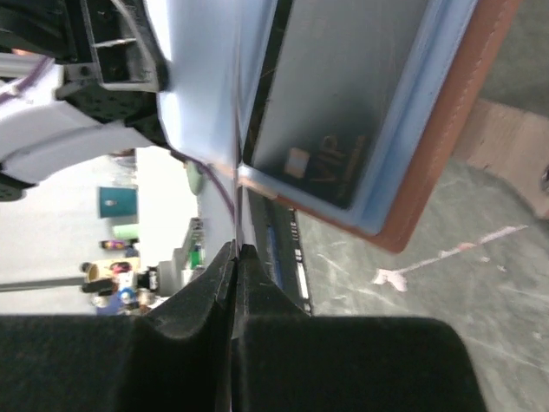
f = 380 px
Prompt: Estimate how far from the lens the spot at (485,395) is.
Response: about 7.1in

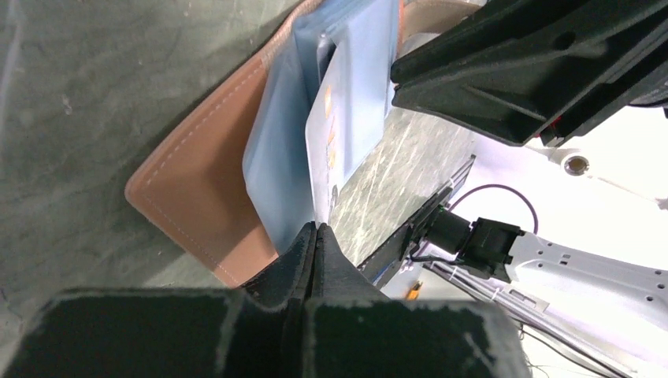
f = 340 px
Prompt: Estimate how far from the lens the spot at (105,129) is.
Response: about 3.5in

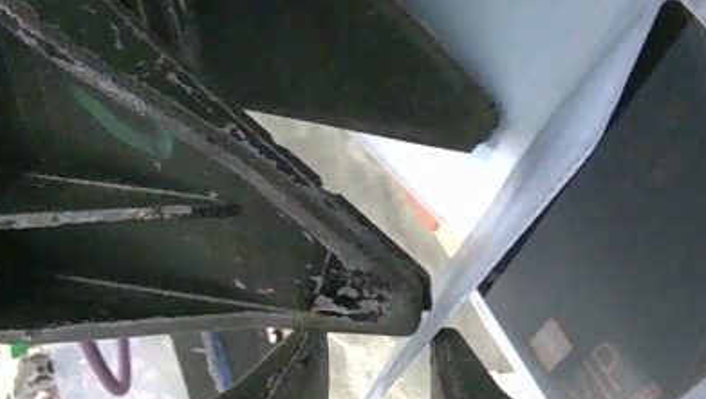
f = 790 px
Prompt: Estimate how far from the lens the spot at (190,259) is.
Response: about 5.4in

